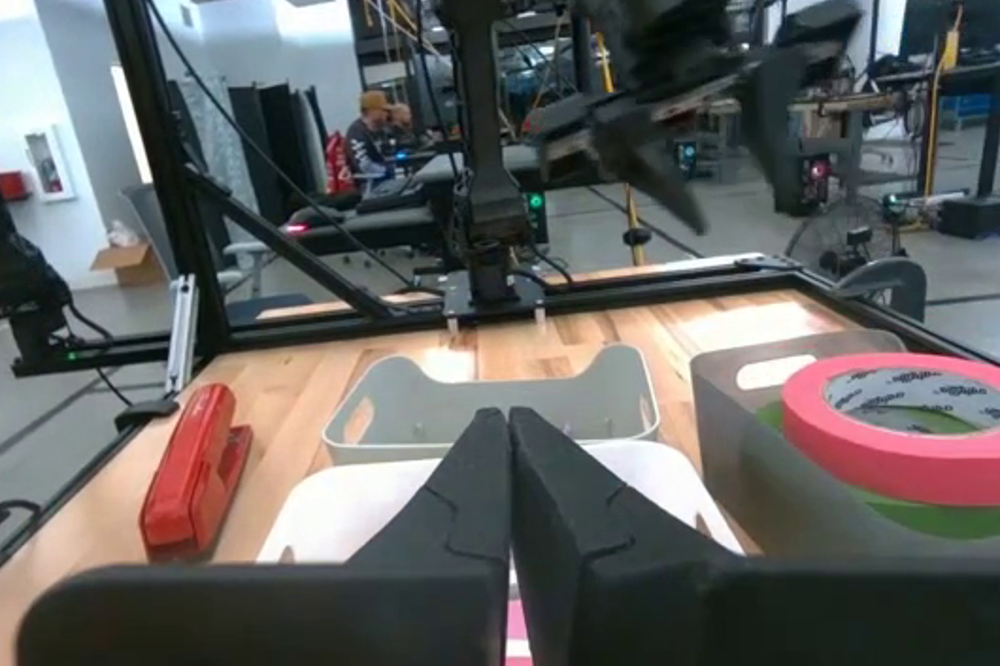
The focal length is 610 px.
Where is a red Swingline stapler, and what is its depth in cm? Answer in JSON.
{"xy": [193, 487], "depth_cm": 40.2}
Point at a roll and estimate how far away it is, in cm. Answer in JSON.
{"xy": [989, 466], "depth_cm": 26.2}
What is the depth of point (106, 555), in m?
0.415
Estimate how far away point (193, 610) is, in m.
0.035
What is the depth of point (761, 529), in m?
0.343
